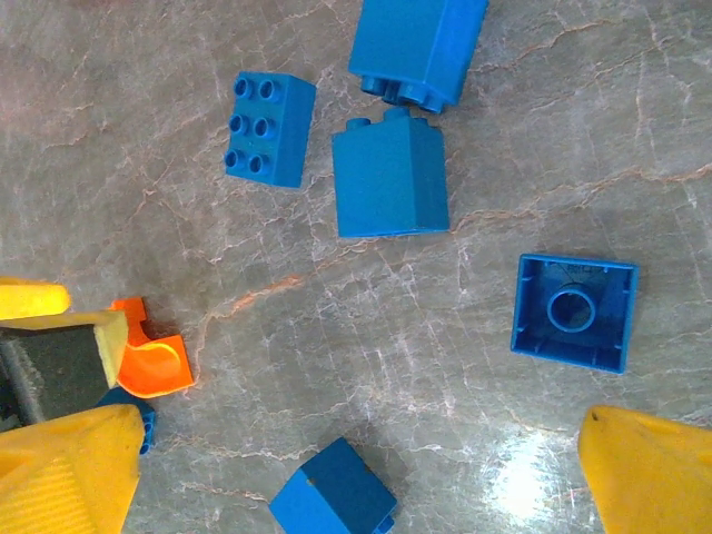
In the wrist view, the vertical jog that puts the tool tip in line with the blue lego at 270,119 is five centimetres up.
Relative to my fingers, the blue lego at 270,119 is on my left.
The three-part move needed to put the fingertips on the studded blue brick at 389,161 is one centimetre right, four centimetres up and eight centimetres forward.
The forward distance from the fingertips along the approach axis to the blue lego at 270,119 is thirteen centimetres.
